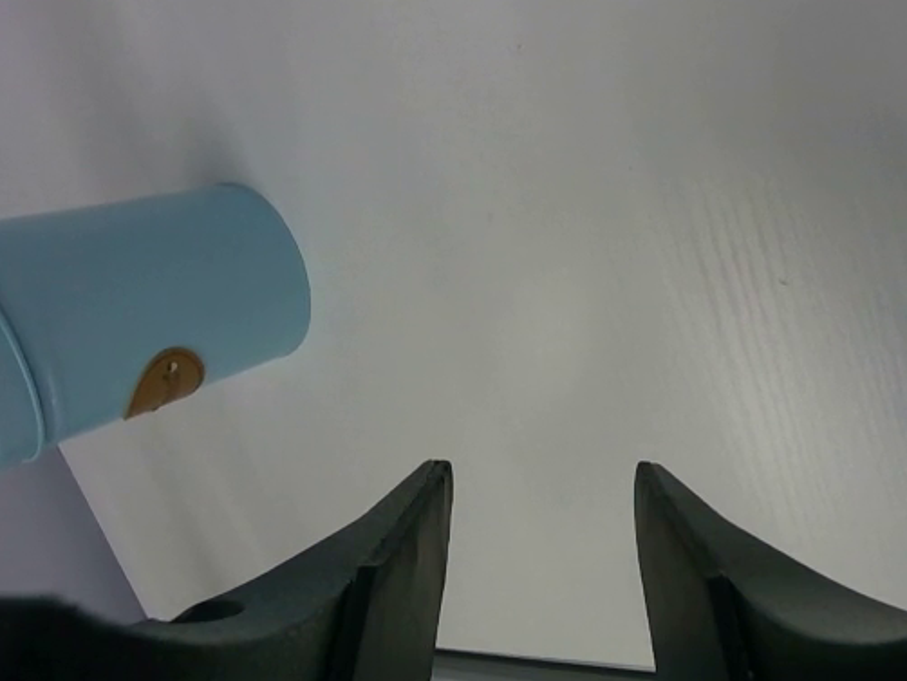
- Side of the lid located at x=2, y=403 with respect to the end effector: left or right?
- left
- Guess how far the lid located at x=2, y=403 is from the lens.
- 0.279m
